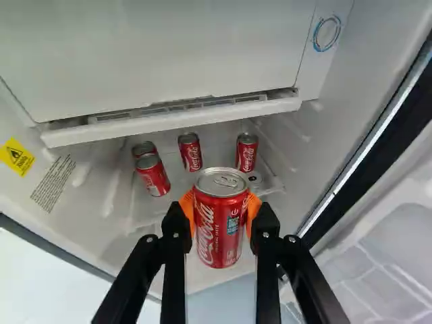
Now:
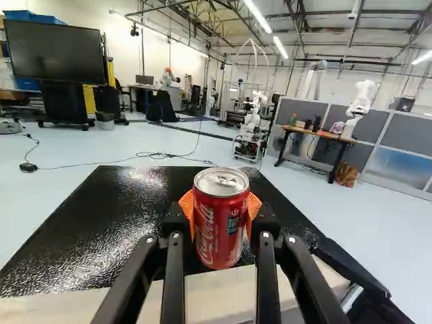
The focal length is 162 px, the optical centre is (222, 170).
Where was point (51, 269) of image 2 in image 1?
out of view
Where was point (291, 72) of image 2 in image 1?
out of view
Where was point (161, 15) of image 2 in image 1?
out of view
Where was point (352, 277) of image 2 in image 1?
moved
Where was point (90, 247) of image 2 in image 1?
out of view
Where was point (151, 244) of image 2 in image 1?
on the gripper
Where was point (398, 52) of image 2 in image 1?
out of view
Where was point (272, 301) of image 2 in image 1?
on the gripper
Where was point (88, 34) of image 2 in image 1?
out of view
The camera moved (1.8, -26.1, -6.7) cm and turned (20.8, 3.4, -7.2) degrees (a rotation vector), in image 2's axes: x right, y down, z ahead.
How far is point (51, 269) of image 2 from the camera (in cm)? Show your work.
Match in image 1: out of view, so can't triangulate
Estimated depth ≈ 20.4 cm
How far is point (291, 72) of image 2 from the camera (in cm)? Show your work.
Match in image 1: out of view, so can't triangulate
Estimated depth ≈ 671.6 cm
